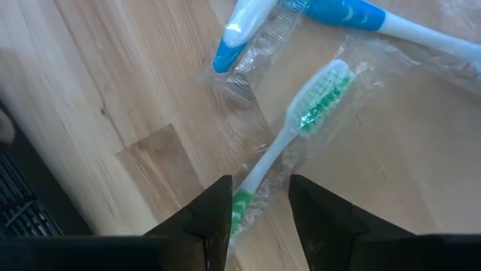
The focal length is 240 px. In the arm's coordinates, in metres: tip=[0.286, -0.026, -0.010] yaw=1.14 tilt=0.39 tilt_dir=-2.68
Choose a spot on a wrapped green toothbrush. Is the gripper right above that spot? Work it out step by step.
Wrapped green toothbrush: pixel (289, 139)
Where the gripper would land: (265, 178)
Error right in the picture: about 0.010 m
Error up in the picture: about 0.018 m
Picture right, in the arm's axes = (cos(yaw), sin(yaw)) = (cos(1.14), sin(1.14)) = (0.418, 0.909)
Picture up, in the arm's axes = (-sin(yaw), cos(yaw)) = (-0.909, 0.418)
Move = error right * picture right + error up * picture up = 0.010 * (0.418, 0.909) + 0.018 * (-0.909, 0.418) = (-0.012, 0.017) m
Target = tip + move = (0.286, -0.026) + (-0.012, 0.017) = (0.274, -0.009) m
Length of the move = sqrt((-0.012)^2 + 0.017^2) = 0.021 m
Lined up (within 0.02 m)? 0.021 >= 0.02, so no
